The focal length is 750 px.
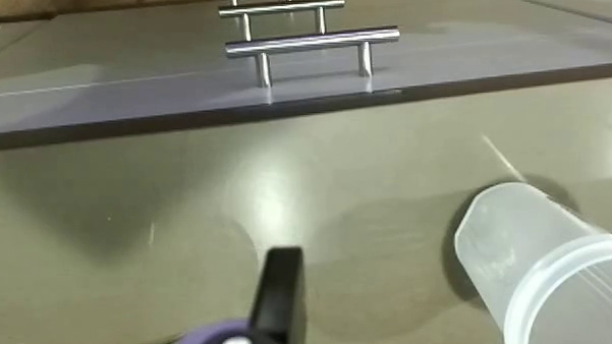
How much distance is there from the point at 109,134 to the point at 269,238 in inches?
4.39

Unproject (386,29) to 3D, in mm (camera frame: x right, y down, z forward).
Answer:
(60, -106, 557)

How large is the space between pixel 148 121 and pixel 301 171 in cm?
9.5

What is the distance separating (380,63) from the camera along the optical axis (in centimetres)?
56.2

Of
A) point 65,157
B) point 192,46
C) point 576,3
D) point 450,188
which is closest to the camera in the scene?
point 65,157

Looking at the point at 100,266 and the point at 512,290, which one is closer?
the point at 512,290

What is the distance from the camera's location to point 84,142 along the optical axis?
1.428 ft

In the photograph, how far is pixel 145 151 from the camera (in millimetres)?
440

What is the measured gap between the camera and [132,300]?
46.3 cm

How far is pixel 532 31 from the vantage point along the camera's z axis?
65.0 cm

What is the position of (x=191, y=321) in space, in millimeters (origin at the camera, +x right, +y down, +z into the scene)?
(-71, 94, 472)

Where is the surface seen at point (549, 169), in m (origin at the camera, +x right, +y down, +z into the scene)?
(0.159, -0.002, 0.478)

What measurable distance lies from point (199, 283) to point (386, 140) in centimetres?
14.5

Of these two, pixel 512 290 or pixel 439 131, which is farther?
pixel 439 131

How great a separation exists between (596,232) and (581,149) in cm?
11.5

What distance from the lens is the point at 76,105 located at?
1.661ft

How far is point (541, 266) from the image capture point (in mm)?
362

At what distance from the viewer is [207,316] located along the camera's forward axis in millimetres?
472

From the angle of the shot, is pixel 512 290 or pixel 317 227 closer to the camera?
pixel 512 290

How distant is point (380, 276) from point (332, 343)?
5.6 cm

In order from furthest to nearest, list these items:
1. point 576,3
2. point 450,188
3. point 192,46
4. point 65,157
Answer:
point 576,3
point 192,46
point 450,188
point 65,157

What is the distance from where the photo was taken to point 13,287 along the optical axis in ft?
1.486

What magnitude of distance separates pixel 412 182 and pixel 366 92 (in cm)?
6.4
